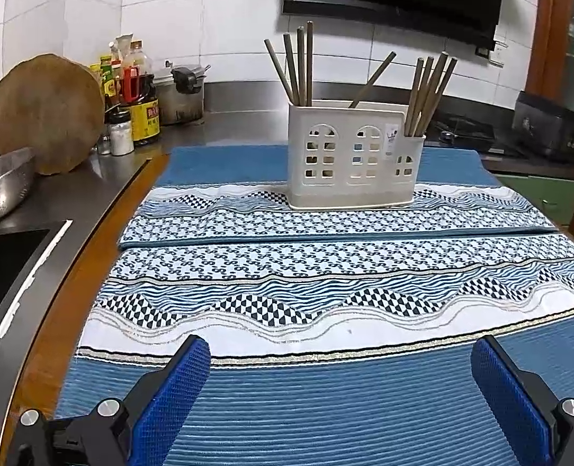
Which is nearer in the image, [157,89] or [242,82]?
[157,89]

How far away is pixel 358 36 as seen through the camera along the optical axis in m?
1.076

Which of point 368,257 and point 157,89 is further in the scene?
point 157,89

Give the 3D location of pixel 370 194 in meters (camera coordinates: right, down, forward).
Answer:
(0.118, -0.055, 0.451)

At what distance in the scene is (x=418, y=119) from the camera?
1.267 ft

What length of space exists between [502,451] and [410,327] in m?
0.141

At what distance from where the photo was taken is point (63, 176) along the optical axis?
65.0cm

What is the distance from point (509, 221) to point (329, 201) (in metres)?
0.292

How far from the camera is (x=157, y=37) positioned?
3.294ft

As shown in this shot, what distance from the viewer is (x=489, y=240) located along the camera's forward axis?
387 millimetres

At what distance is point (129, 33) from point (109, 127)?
57.0 cm

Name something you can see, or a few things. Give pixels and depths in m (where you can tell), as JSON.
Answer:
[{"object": "round wooden board", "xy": [48, 113]}, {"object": "blue patterned cloth", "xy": [337, 285], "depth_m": 0.320}, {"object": "white slotted utensil holder", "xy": [356, 161], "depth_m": 0.422}, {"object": "tabletop", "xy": [72, 274], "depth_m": 0.340}]

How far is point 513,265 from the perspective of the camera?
1.111ft

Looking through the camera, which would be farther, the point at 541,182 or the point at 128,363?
the point at 541,182

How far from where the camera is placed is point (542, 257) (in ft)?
1.161

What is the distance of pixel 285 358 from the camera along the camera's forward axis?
247 mm

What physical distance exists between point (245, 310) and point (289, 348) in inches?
2.29

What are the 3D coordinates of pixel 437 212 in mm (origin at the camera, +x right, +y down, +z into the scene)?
(219, -31, 442)
